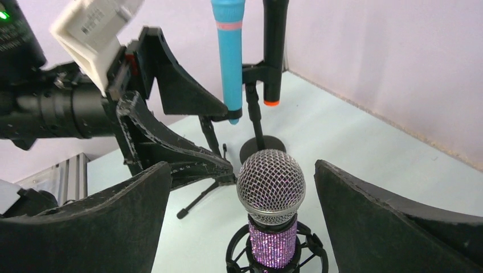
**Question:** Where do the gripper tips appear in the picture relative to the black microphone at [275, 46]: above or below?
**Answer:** below

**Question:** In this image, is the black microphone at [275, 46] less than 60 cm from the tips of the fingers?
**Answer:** yes

